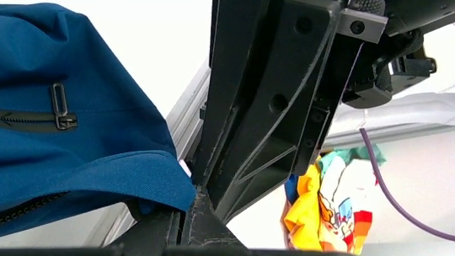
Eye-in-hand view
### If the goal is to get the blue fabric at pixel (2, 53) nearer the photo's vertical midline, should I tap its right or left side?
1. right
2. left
2.

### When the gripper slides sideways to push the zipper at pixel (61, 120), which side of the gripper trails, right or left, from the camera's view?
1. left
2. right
2.

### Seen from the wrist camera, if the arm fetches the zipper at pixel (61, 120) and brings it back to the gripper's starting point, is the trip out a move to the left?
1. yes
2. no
1.

